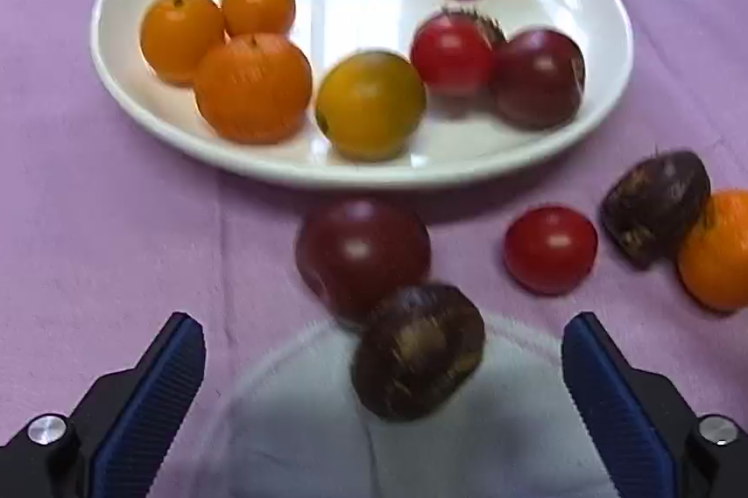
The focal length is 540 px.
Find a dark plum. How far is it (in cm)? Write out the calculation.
Position in the image: (363, 256)
Edge pixels: (308, 285), (415, 213)
Size in pixels = sqrt((415 - 308)^2 + (285 - 213)^2) = 129 px
Actual size ≈ 3.8 cm
Distance from the camera = focal length * actual size / size in pixels = 540 * 3.8 / 129 = 15.9 cm
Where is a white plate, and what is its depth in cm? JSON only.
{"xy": [180, 94], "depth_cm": 21.4}
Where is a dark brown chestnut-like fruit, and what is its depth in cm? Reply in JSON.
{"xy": [418, 350], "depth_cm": 13.2}
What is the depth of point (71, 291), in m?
0.167
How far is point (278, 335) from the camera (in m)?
0.166
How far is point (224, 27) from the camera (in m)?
0.213
